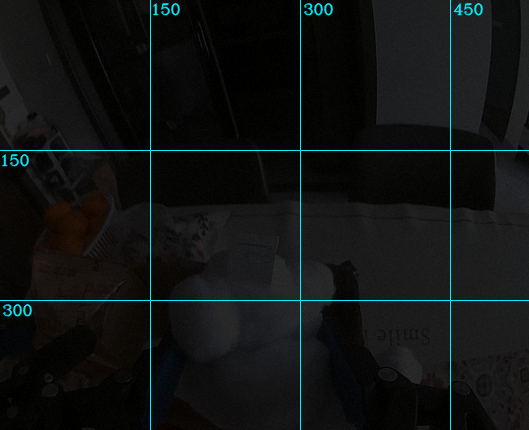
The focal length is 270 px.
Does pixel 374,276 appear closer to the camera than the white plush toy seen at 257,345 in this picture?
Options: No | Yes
No
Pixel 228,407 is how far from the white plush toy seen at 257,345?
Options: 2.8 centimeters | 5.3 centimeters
2.8 centimeters
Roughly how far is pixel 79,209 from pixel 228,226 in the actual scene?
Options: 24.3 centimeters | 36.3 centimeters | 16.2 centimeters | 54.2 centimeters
36.3 centimeters
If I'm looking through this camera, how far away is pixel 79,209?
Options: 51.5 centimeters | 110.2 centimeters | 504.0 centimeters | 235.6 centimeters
51.5 centimeters
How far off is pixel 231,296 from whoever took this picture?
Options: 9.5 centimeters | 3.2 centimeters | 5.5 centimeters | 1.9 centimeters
9.5 centimeters
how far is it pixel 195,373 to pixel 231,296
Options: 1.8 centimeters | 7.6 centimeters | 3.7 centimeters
3.7 centimeters
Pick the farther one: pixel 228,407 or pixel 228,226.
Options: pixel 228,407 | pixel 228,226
pixel 228,226
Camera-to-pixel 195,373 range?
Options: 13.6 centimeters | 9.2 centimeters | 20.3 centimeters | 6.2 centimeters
9.2 centimeters
